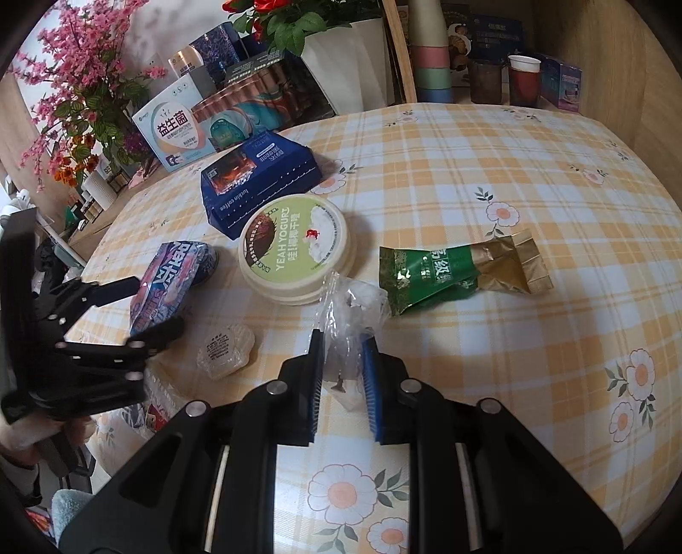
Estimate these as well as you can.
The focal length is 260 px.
Q1. How far from the camera would you say point <326, 197> is? Tell me briefly.
A1. 25.6 cm, roughly.

Q2. What's the distance from my viewpoint to point <249, 230>? Tell me briefly.
A2. Roughly 18.8 cm from the viewpoint.

Q3. Compute the depth of point <565, 260> in camera coordinates. Tell me briefly.
A3. 14.5 cm or so.

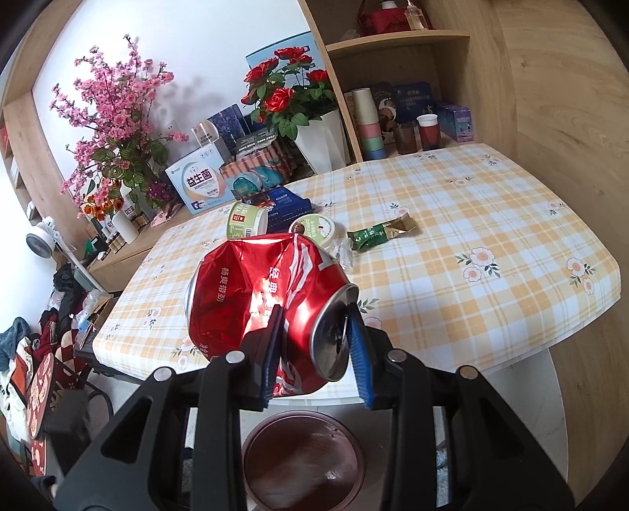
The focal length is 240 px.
Q4. How far from the camera would you say point <434, 96> is? Tell me briefly.
A4. 73.4 cm, roughly.

Q5. What's the distance from my viewpoint to point <282, 195>? Tell me briefly.
A5. Roughly 58.7 cm from the viewpoint.

Q6. Compute the depth of point <355, 170> in camera coordinates. Tell me briefly.
A6. 62.8 cm or so.

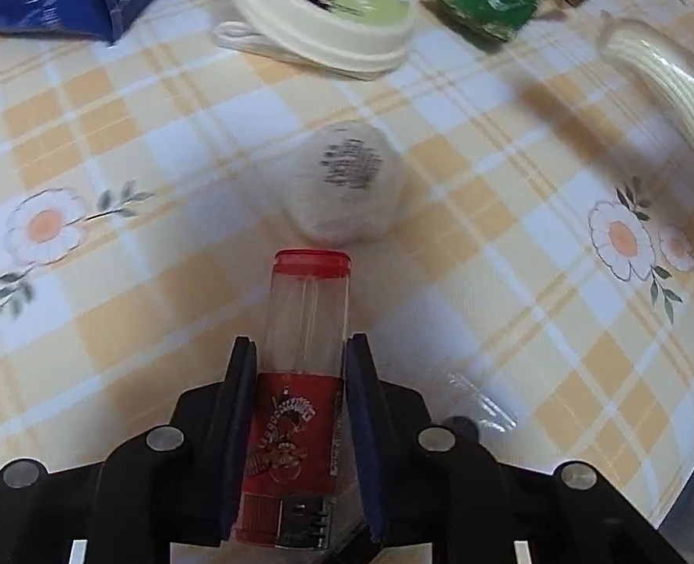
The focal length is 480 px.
Q7. How far from the camera would you say point <575, 431> is? Tell me briefly.
A7. 14.7 cm, roughly.

Q8. What's the distance from my viewpoint to point <82, 87>? Tell me briefly.
A8. Roughly 16.5 cm from the viewpoint.

Q9. Compute the depth of point <229, 19> in camera coordinates. Tell me briefly.
A9. 19.1 cm or so.

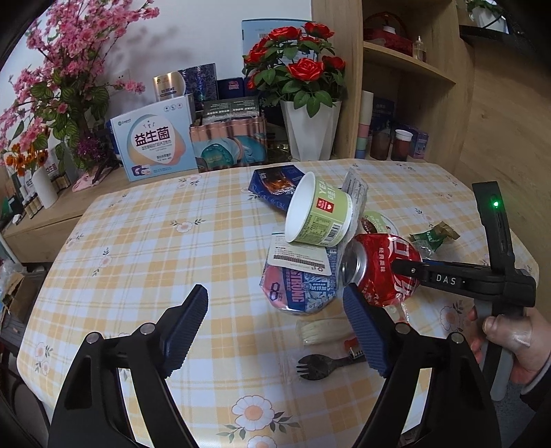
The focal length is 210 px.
Q10. How far from the camera would you say point <127, 260> is? Tell me briefly.
A10. 29.2 cm, roughly.

Q11. What's the distance from my viewpoint to point <290, 369>? Tell me briefly.
A11. Roughly 18.0 cm from the viewpoint.

Q12. Compute the depth of point <261, 48> in camera coordinates. Tell me briefly.
A12. 39.5 cm or so.

